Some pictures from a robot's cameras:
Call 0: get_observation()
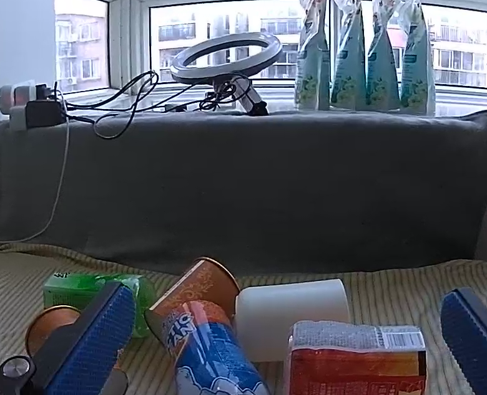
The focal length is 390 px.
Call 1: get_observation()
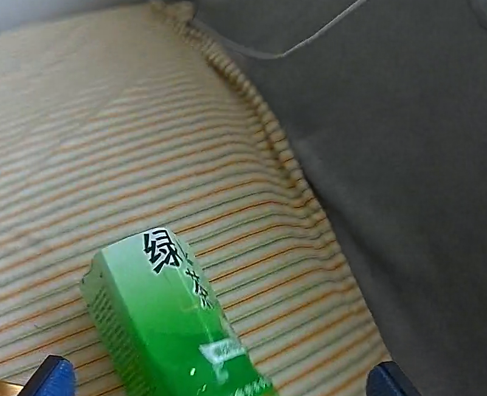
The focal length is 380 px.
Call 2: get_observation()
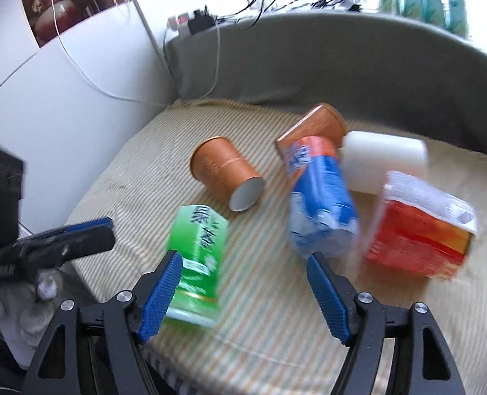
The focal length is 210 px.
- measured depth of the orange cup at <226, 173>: 231 mm
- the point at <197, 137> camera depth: 405 mm
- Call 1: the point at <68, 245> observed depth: 217 mm
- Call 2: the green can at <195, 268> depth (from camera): 169 mm
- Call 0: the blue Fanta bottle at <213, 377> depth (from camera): 234 mm
